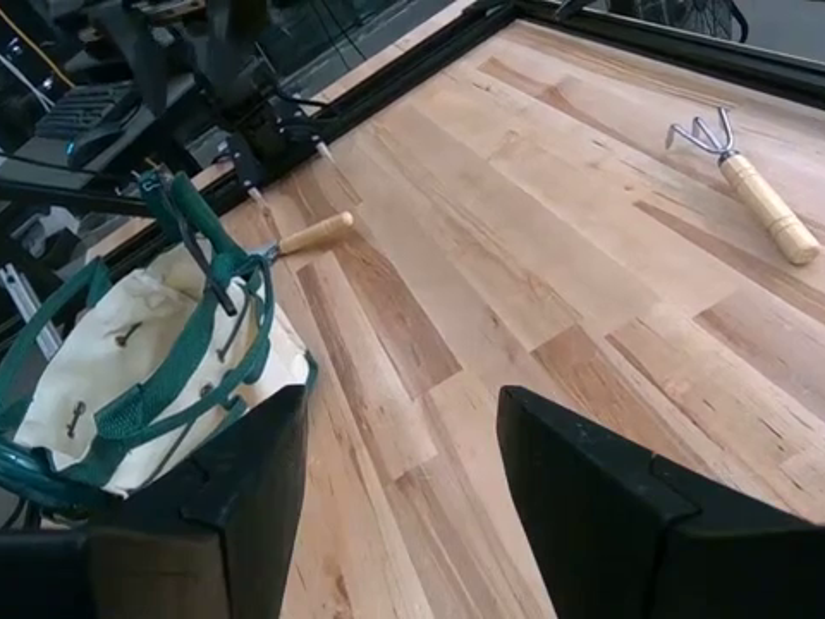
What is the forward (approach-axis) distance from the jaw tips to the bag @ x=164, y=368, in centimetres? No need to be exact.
About 19 centimetres.

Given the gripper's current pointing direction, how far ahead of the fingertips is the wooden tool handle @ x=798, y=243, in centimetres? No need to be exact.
About 23 centimetres.

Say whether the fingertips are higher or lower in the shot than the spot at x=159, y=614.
Higher.

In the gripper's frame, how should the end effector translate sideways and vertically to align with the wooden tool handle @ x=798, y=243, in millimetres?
251 millimetres to the right / 22 millimetres down.

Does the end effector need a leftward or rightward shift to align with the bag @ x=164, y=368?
Left.

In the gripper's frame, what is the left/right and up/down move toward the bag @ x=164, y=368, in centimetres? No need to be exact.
12 centimetres to the left / 9 centimetres down.

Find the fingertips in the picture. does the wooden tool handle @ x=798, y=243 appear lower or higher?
Higher.

